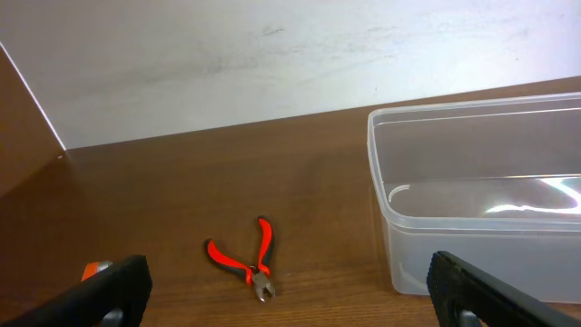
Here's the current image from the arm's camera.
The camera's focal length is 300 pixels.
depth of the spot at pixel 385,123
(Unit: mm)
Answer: 345 mm.
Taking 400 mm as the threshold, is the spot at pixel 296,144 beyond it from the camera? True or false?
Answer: True.
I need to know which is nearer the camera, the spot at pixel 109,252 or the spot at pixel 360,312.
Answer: The spot at pixel 360,312.
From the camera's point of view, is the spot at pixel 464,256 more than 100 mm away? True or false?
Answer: True.
